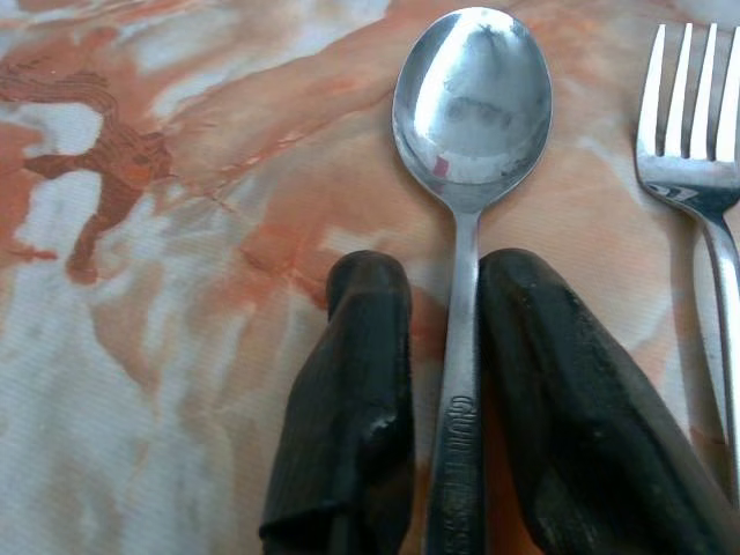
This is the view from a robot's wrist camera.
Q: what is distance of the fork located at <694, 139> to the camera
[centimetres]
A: Around 12.3cm.
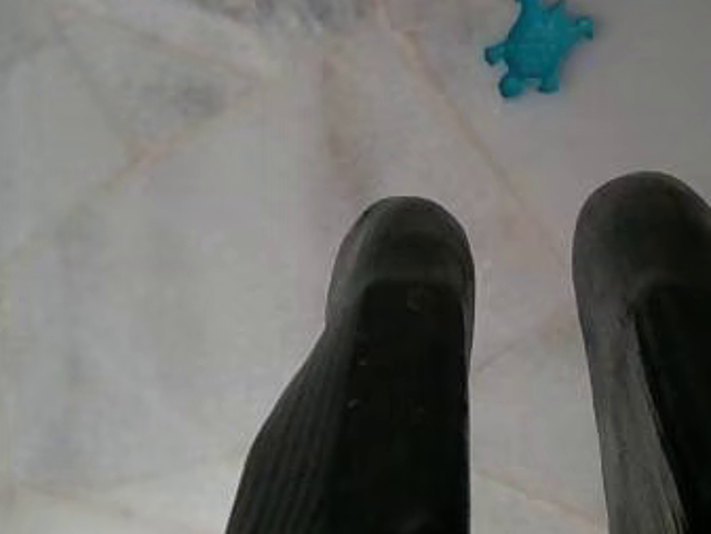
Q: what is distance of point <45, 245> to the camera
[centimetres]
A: Around 75.2cm.
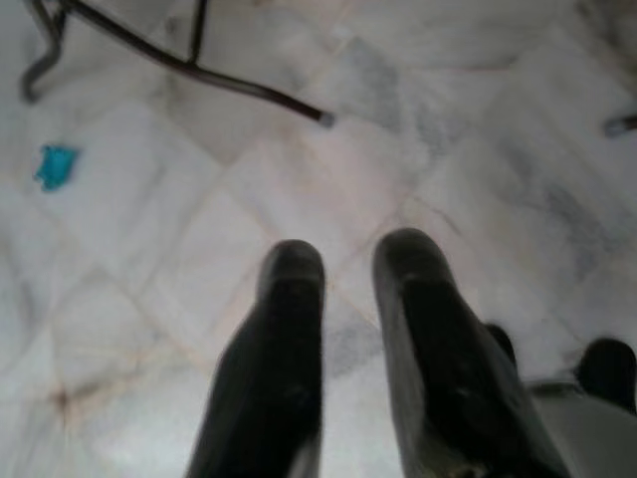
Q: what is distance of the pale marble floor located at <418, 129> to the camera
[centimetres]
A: Around 64.3cm.
